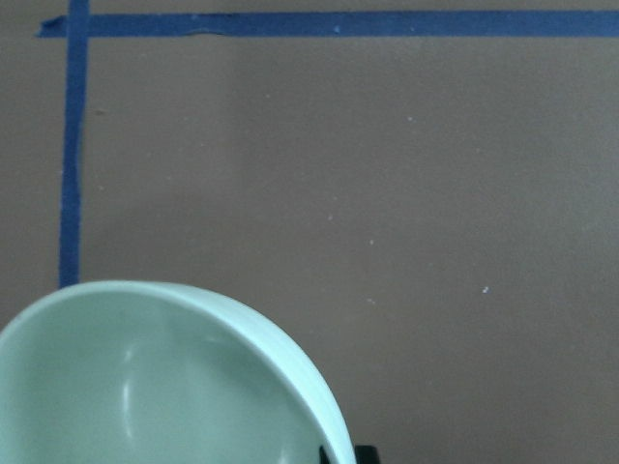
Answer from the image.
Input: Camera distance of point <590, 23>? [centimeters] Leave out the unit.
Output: 17.1
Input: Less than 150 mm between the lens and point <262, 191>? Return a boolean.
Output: False
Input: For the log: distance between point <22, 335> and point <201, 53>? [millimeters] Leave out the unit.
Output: 132
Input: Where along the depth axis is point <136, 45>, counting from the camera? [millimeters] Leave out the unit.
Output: 194
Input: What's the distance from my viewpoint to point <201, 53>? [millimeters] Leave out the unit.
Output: 190
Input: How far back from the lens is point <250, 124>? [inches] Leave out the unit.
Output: 7.4
